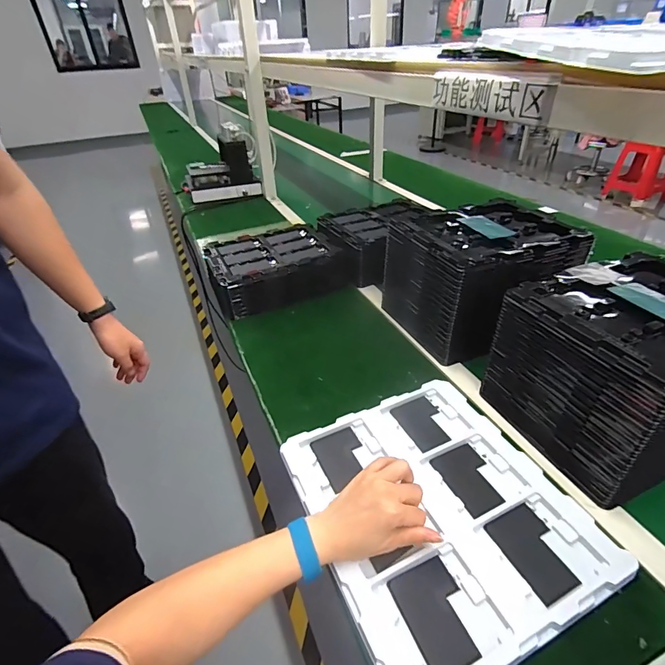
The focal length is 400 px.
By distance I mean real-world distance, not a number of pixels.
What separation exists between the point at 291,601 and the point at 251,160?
1.373 meters

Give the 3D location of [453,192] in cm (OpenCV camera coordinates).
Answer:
(46.4, -53.6, 152.1)

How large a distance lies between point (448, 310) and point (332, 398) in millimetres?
229

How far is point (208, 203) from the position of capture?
137.4cm

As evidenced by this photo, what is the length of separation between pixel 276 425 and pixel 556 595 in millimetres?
382

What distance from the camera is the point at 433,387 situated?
24.24 inches

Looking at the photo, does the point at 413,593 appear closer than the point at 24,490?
Yes

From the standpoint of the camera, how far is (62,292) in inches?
26.23

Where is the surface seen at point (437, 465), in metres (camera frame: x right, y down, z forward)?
(0.136, 0.173, 0.514)

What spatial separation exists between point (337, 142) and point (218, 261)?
139.0cm

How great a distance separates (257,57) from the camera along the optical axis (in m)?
1.202

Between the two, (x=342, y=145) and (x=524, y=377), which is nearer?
(x=524, y=377)

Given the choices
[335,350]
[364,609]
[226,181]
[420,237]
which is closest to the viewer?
[364,609]

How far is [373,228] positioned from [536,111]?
521 millimetres

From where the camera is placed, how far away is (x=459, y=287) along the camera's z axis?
59.6 centimetres

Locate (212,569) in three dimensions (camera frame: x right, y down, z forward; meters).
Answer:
(-0.116, 0.229, 0.384)

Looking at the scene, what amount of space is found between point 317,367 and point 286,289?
9.04 inches

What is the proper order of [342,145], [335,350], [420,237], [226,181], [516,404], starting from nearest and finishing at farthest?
1. [516,404]
2. [420,237]
3. [335,350]
4. [226,181]
5. [342,145]

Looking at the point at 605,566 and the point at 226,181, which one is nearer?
the point at 605,566

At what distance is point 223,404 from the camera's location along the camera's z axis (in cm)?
161.5

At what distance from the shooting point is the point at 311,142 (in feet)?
6.363

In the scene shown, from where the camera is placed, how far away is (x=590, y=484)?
1.546 ft

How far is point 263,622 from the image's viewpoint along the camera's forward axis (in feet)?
3.094
